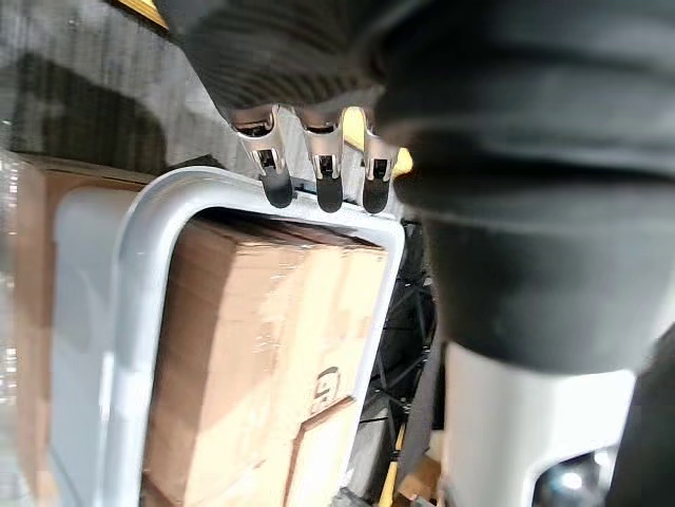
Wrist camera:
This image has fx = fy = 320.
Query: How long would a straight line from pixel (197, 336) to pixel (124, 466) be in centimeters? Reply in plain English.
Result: Somewhere around 11.1cm.
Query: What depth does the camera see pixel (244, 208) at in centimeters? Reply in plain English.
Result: I'd estimate 25.5cm.
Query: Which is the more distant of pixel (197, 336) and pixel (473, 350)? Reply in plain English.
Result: Farther: pixel (197, 336)
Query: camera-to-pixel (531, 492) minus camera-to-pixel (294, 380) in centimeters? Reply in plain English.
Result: -30.7cm, approximately.
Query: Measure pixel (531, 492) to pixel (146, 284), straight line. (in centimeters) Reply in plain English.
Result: They're about 23.2cm apart.
